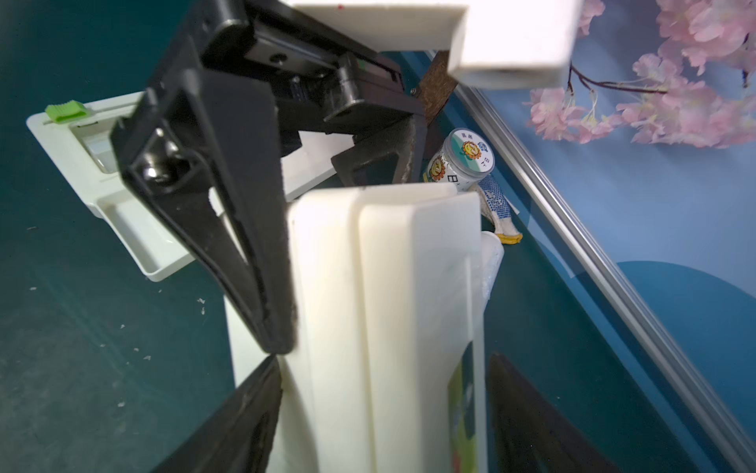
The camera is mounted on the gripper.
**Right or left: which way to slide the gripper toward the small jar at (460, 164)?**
right

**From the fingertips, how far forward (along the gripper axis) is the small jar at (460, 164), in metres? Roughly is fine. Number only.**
0.32

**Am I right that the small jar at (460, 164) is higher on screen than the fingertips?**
yes

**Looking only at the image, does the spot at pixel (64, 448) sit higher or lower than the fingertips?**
lower

